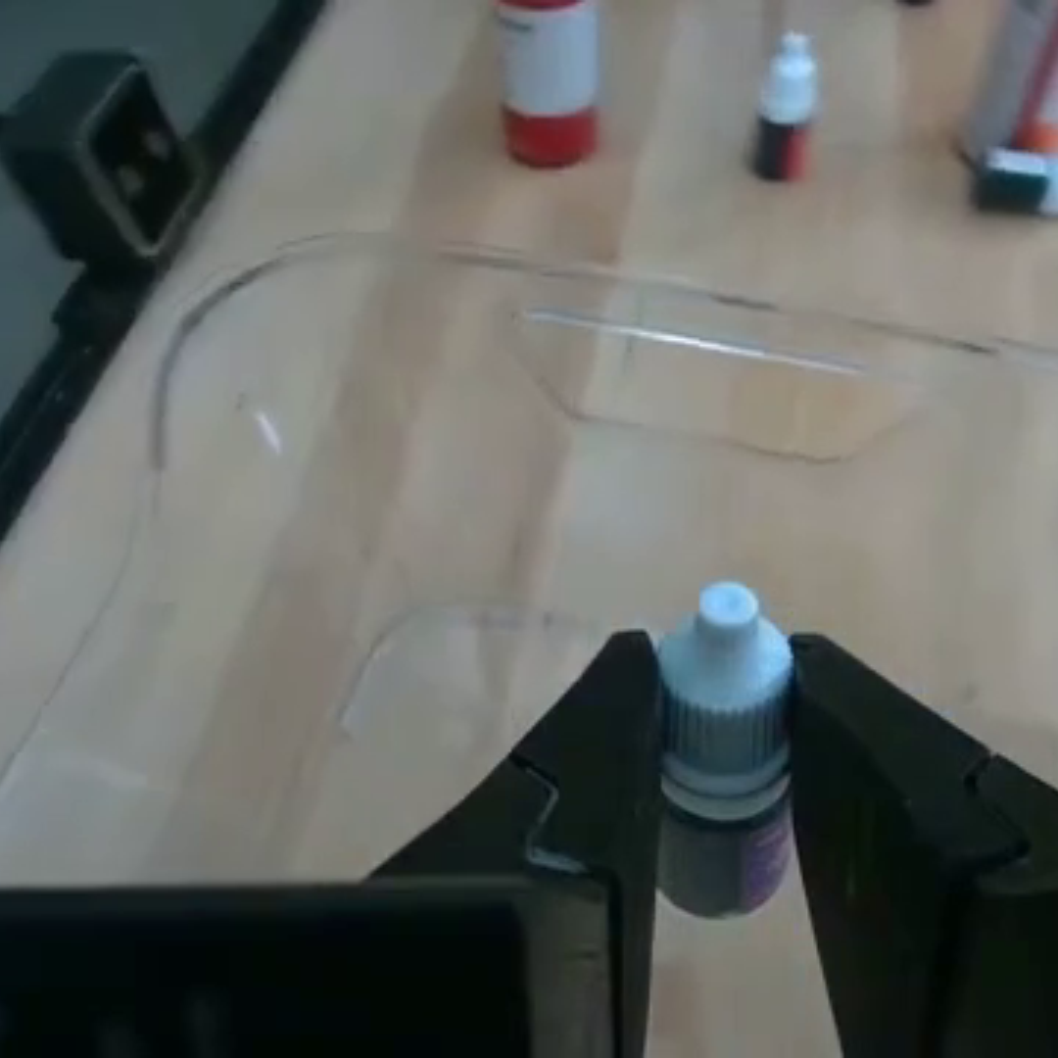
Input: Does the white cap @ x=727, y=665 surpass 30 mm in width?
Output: no
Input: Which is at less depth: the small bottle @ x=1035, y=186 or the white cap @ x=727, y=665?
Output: the white cap
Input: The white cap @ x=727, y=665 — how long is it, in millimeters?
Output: about 21 mm
